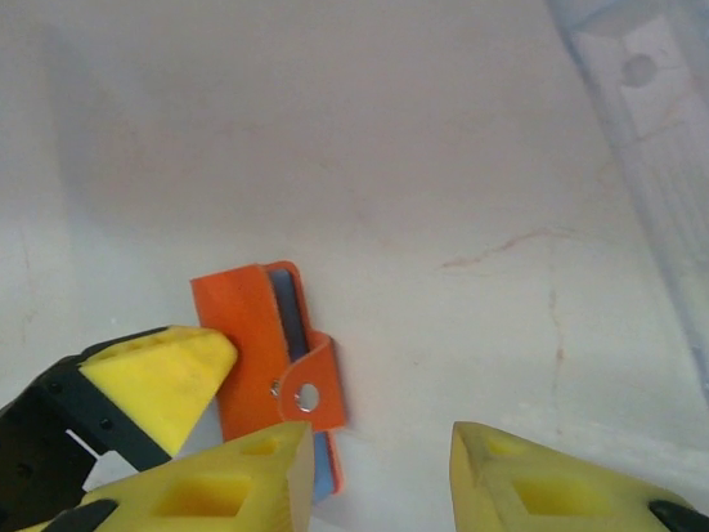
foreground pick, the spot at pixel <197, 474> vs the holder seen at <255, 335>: the spot at pixel <197, 474>
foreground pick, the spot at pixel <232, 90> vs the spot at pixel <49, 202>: the spot at pixel <232, 90>
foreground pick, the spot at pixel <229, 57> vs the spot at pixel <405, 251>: the spot at pixel <405, 251>
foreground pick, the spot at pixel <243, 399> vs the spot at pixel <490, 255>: the spot at pixel <490, 255>
